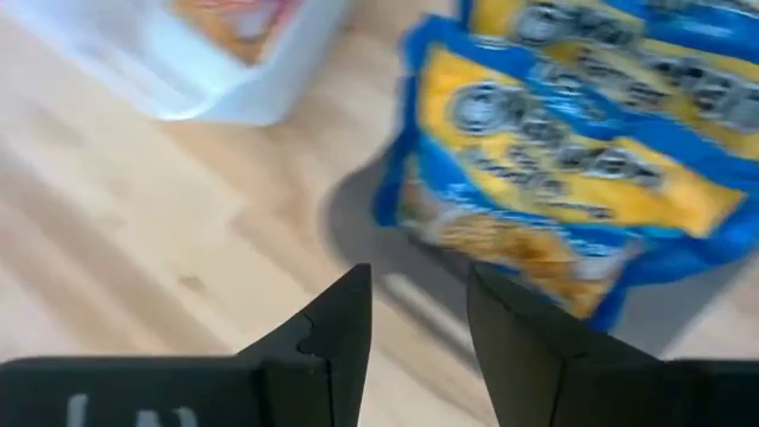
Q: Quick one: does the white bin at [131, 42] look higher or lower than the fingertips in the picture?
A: higher
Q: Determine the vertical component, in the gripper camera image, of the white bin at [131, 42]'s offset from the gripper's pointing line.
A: up: 0.075 metres
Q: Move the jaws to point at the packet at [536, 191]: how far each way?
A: right: 0.050 metres / up: 0.010 metres
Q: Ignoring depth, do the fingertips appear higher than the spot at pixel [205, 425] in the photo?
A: yes
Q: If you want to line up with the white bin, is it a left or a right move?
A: left
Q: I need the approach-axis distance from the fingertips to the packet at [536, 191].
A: 0.051 metres
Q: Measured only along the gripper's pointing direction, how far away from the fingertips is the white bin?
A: 0.185 metres
